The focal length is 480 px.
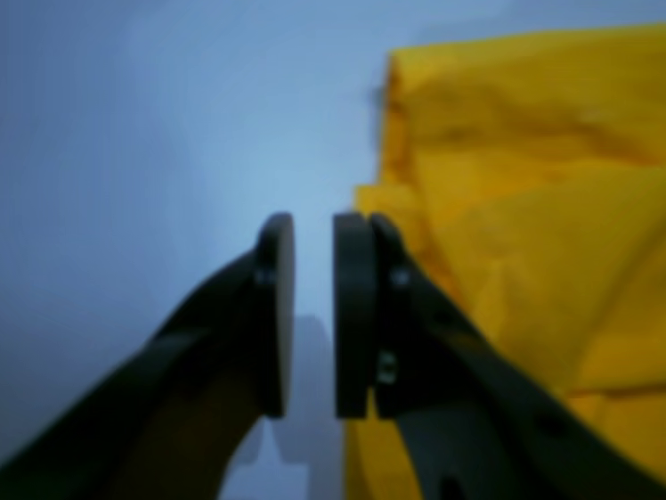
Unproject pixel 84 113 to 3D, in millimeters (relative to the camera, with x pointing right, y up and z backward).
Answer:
(-108, 59, -210)

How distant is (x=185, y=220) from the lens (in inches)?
7.38

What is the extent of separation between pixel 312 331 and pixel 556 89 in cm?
11.2

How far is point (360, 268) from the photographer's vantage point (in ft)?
0.322

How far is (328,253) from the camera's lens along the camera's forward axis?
0.567ft

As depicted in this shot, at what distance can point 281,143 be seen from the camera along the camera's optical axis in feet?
0.613

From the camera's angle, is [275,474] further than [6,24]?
No

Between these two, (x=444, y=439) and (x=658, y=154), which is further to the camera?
(x=658, y=154)

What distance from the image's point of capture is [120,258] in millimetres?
189

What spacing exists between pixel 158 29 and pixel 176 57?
0.060ft

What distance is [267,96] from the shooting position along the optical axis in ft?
0.633

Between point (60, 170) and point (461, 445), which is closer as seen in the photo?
point (461, 445)

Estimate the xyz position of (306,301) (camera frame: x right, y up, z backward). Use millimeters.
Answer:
(-9, -18, -171)

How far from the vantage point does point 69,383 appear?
18.1 cm

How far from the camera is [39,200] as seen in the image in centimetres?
20.4

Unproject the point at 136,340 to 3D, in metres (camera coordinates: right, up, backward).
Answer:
(-0.074, -0.034, -0.179)

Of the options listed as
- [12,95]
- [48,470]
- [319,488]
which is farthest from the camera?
[12,95]

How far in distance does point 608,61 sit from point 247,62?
0.130 meters

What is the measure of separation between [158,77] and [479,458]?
7.76 inches

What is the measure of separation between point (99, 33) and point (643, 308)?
0.790 ft

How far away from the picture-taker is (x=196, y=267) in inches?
7.16

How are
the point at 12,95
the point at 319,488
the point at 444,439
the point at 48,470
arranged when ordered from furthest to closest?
the point at 12,95, the point at 319,488, the point at 444,439, the point at 48,470

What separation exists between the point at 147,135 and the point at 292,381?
11.7 centimetres
